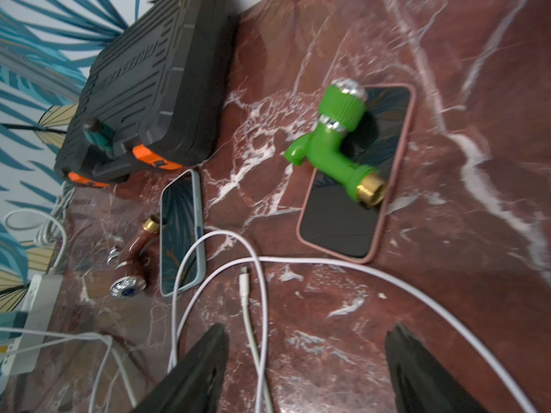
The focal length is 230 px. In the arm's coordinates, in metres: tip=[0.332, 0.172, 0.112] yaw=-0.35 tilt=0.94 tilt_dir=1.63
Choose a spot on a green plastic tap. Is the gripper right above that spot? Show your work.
Green plastic tap: pixel (342, 108)
Spot straight below the gripper: (369, 319)
Gap right in the picture ≈ 0.005 m (as if seen from straight overhead; perspective puts the point's pixel left of the landing spot)
Gap up in the picture ≈ 0.150 m
Picture right, in the arm's axes = (cos(yaw), sin(yaw)) = (cos(-0.35), sin(-0.35)) = (0.939, -0.343)
Picture up, in the arm's axes = (-sin(yaw), cos(yaw)) = (0.343, 0.939)
Move = gap right × picture right + gap up × picture up = 0.005 × (0.939, -0.343) + 0.150 × (0.343, 0.939) = (0.056, 0.139) m
Target = tip + move = (0.332, 0.172) + (0.056, 0.139) = (0.388, 0.311) m
Distance to move = √(0.056² + 0.139²) = 0.150 m
Lined up (within 0.02 m)? 0.150 ≥ 0.02, so no
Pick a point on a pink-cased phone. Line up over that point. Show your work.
Pink-cased phone: pixel (367, 258)
Spot straight below the gripper: (369, 319)
Gap right in the picture ≈ 0.005 m
Gap up in the picture ≈ 0.041 m
Picture right, in the arm's axes = (cos(yaw), sin(yaw)) = (cos(-0.35), sin(-0.35)) = (0.939, -0.343)
Picture up, in the arm's axes = (-sin(yaw), cos(yaw)) = (0.343, 0.939)
Move = gap right × picture right + gap up × picture up = 0.005 × (0.939, -0.343) + 0.041 × (0.343, 0.939) = (0.019, 0.037) m
Target = tip + move = (0.332, 0.172) + (0.019, 0.037) = (0.351, 0.209) m
Distance to move = √(0.019² + 0.037²) = 0.042 m
Already lined up (within 0.02 m)? 0.042 ≥ 0.02, so no
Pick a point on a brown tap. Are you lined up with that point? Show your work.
Brown tap: pixel (129, 284)
Spot straight below the gripper: (369, 319)
Gap right in the picture ≈ -0.301 m
Gap up in the picture ≈ 0.029 m
Picture right, in the arm's axes = (cos(yaw), sin(yaw)) = (cos(-0.35), sin(-0.35)) = (0.939, -0.343)
Picture up, in the arm's axes = (-sin(yaw), cos(yaw)) = (0.343, 0.939)
Move = gap right × picture right + gap up × picture up = -0.301 × (0.939, -0.343) + 0.029 × (0.343, 0.939) = (-0.273, 0.130) m
Target = tip + move = (0.332, 0.172) + (-0.273, 0.130) = (0.059, 0.302) m
Distance to move = √((-0.273)² + 0.130²) = 0.302 m
Lined up (within 0.02 m)? 0.302 ≥ 0.02, so no
